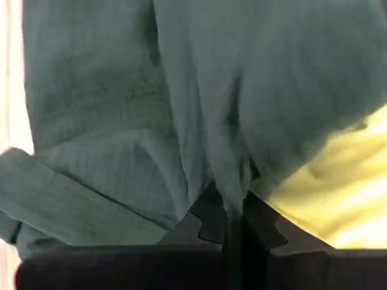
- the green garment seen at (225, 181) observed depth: 10.0 cm
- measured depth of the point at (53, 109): 18.3 cm
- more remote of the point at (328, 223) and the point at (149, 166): the point at (149, 166)
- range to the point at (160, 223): 14.8 cm
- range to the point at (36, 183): 16.3 cm
